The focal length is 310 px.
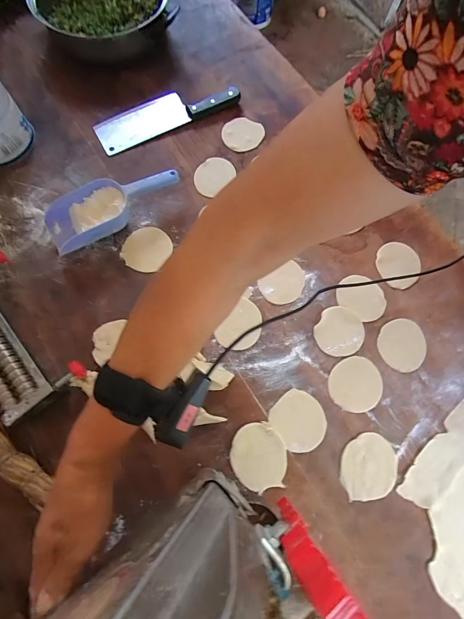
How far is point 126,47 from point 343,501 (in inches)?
34.91

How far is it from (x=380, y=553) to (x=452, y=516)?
0.115m

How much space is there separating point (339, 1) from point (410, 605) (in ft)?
7.371

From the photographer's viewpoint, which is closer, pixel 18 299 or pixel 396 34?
pixel 396 34

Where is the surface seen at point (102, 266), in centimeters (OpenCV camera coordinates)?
(-21.4, -7.1, 52.3)

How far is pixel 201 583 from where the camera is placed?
157 millimetres

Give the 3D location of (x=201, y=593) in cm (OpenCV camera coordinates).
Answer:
(-1.4, 13.6, 14.9)

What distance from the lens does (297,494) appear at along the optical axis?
0.428 metres

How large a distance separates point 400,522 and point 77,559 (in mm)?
408

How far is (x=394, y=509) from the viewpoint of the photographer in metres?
0.426

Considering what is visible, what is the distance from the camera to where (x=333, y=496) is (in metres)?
0.430

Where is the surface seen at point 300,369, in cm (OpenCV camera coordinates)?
(10.8, 9.3, 47.9)

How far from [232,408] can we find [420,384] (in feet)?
0.971

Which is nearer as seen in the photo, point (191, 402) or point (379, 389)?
point (191, 402)

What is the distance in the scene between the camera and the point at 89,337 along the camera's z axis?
483 mm

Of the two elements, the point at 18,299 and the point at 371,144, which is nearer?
the point at 371,144

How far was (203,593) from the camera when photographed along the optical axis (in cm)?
14.8

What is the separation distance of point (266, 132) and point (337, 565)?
71.9 cm

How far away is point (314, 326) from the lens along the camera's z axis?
49.8 cm

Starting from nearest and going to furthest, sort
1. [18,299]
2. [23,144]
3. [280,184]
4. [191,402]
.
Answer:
[280,184], [191,402], [18,299], [23,144]

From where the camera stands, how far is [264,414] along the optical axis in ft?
1.502

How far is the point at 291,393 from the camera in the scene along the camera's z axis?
467 millimetres

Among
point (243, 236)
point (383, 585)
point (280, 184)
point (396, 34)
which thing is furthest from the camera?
point (383, 585)
